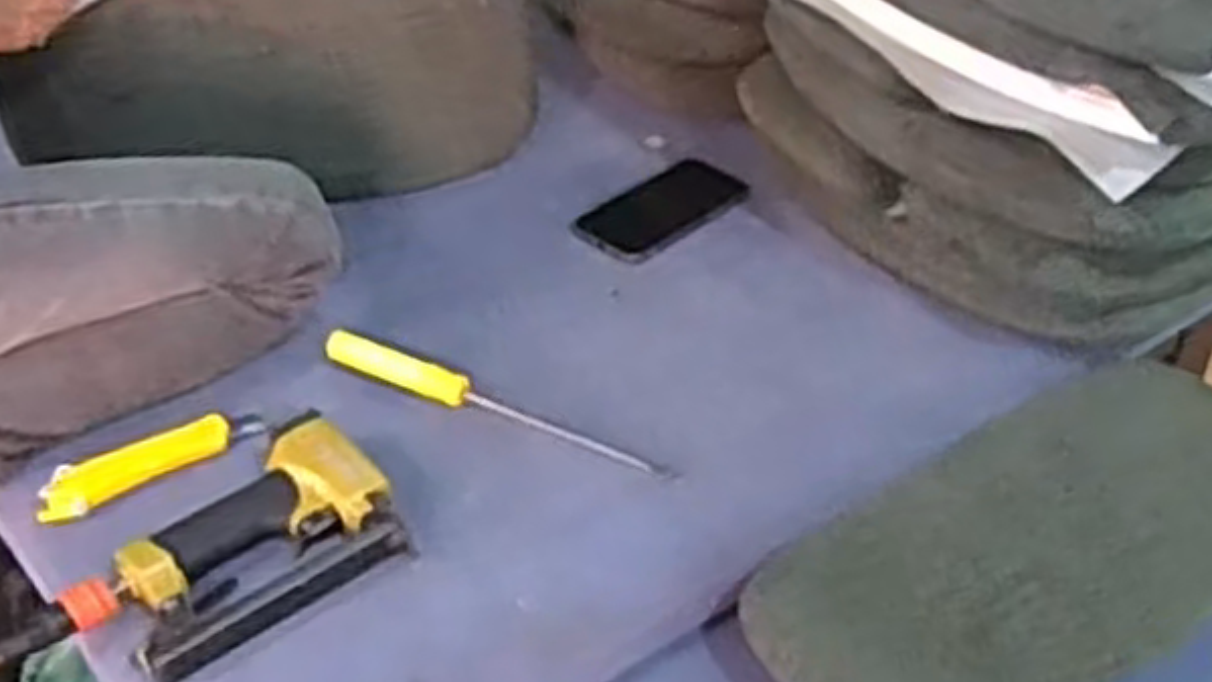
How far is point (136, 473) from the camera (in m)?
0.97
